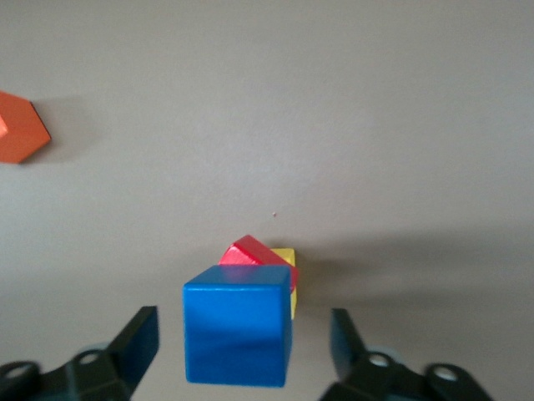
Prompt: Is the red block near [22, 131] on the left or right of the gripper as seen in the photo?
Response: Left

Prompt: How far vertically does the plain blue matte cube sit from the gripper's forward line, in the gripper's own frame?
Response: Up: 2.2 cm

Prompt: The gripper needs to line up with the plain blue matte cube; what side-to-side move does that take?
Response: Left: 0.3 cm

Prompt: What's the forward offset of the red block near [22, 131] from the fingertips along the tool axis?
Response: 13.9 cm

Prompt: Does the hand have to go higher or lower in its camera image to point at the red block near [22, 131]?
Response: Up

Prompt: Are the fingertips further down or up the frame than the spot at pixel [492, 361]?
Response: Up

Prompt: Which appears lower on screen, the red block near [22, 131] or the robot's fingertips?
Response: The robot's fingertips

